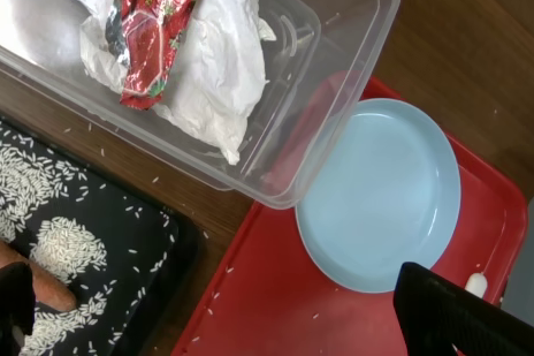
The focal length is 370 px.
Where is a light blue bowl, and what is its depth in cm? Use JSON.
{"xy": [379, 207], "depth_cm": 37.3}
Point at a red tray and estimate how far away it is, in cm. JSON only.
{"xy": [274, 310], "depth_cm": 34.7}
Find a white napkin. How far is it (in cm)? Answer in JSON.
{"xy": [218, 81], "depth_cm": 30.4}
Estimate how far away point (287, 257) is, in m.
0.350
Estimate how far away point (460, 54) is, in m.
0.404
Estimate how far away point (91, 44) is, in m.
0.273
